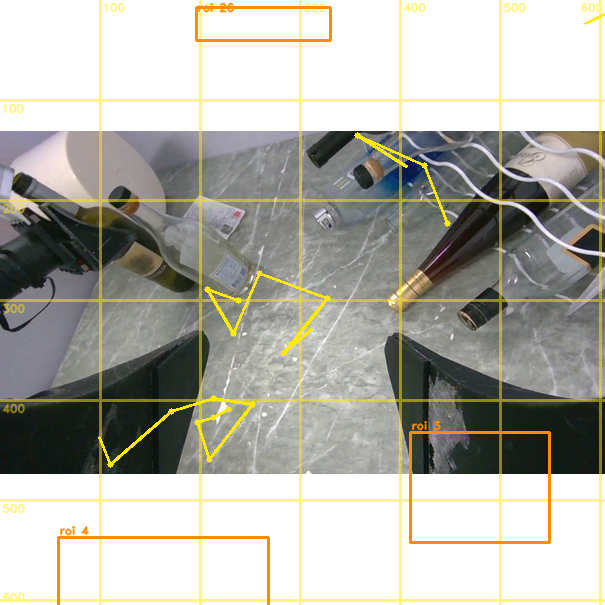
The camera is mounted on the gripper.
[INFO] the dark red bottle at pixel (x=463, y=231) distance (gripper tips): 34 centimeters
